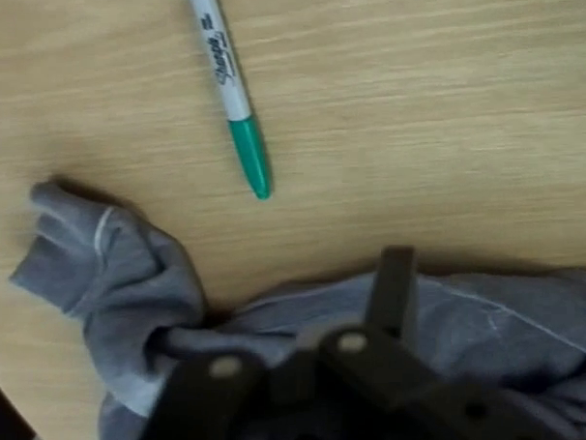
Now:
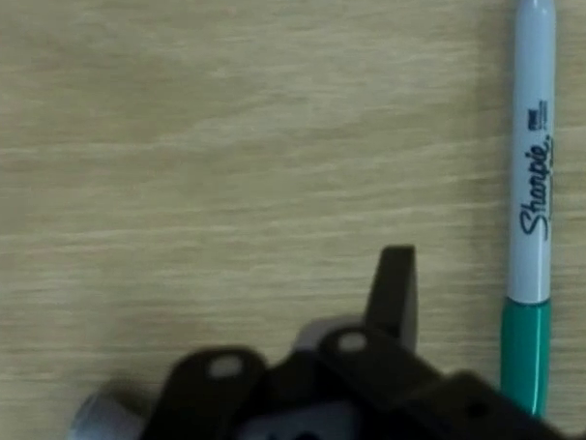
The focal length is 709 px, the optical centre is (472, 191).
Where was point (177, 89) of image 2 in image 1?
[29, 17]
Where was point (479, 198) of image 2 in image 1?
[203, 64]
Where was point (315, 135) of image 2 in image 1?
[107, 36]
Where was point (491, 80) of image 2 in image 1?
[187, 0]
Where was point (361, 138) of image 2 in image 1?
[131, 36]
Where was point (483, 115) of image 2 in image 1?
[189, 19]
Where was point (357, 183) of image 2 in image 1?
[137, 60]
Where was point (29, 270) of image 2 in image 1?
out of view
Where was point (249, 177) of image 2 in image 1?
[81, 61]
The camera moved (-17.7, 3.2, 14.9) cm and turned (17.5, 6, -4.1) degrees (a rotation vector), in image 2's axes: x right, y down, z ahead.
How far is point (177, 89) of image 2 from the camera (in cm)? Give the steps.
Same point in image 1: (29, 17)
Lens distortion: small
With the camera's turn undone = (29, 17) rotated by (-17.5, -6, 4.1) degrees = (-57, 198)
Parallax in x = -57 - 177 = -234 px
Pixels from centre = -57 - 472 = -529 px
Depth = (focal length * move right - pixels from centre * move ahead) / parallax = (709 * (-17.7) - (-529) * 14.9) / (-234) = (-12549.3 - (-7882.1)) / (-234) = -4667.2 / (-234) = 19.9 cm
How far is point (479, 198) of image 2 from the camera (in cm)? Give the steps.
Same point in image 1: (203, 64)
Lens distortion: small
With the camera's turn undone = (203, 64) rotated by (-17.5, -6, 4.1) degrees = (120, 259)
Parallax in x = 120 - 479 = -359 px
Pixels from centre = 120 - 472 = -352 px
Depth = (focal length * move right - pixels from centre * move ahead) / parallax = (709 * (-17.7) - (-352) * 14.9) / (-359) = (-12549.3 - (-5244.8)) / (-359) = -7304.5 / (-359) = 20.3 cm
